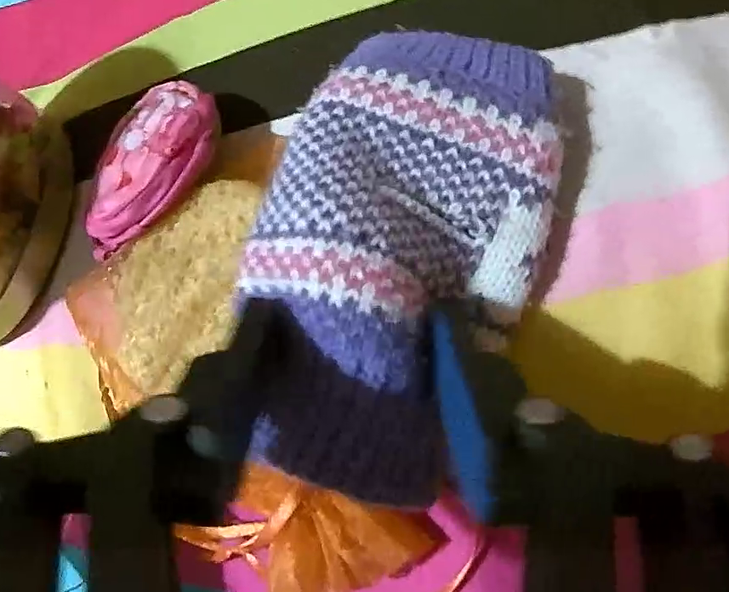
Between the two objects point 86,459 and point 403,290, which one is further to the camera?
point 403,290

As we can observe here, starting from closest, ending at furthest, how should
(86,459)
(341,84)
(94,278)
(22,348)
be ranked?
(86,459) < (341,84) < (94,278) < (22,348)

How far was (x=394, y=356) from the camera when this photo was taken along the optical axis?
111mm

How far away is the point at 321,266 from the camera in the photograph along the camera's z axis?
0.111 meters

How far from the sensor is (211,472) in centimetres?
7.7

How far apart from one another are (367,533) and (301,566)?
20mm

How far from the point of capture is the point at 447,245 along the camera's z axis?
12.4 cm

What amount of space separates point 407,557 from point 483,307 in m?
0.068

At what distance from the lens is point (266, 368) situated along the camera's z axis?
0.339 feet

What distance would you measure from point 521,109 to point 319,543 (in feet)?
0.411

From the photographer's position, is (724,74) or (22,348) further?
(22,348)

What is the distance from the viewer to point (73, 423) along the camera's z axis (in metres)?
0.186

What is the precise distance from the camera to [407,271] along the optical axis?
115 mm

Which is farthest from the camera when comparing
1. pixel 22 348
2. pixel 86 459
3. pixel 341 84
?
pixel 22 348

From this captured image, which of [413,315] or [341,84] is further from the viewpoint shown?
[341,84]

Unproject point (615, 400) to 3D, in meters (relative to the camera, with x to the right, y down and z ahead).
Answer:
(0.064, 0.030, 0.124)

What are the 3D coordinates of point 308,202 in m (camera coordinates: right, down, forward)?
(-0.013, -0.021, 0.119)

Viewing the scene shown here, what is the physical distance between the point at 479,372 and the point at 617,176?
0.081 metres

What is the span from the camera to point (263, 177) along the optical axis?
17.9 cm

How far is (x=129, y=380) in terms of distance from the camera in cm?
15.8

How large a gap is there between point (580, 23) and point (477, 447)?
0.146m

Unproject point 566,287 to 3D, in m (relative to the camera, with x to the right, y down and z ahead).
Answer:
(0.055, 0.000, 0.135)
